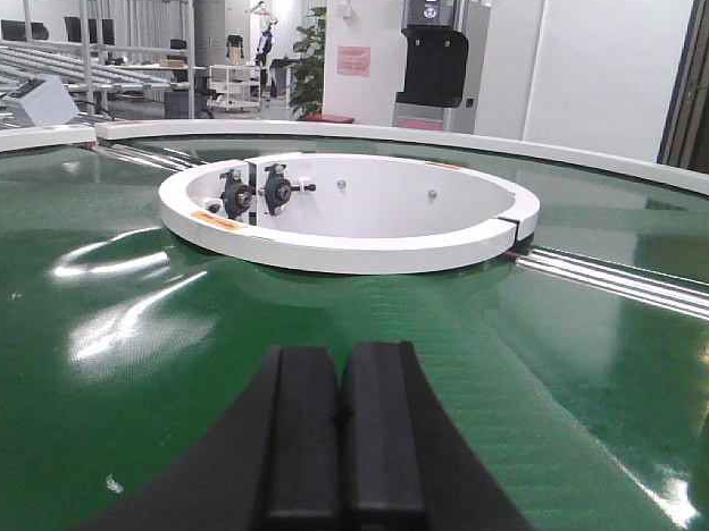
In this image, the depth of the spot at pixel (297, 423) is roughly 0.096 m.
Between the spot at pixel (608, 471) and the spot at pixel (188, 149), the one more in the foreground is the spot at pixel (608, 471).
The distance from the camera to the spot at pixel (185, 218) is 0.689 m.
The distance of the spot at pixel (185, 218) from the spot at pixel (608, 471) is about 0.525 m.
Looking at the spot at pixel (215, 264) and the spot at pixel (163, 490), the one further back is the spot at pixel (215, 264).
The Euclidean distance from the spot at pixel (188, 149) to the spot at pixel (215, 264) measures 0.762 m.
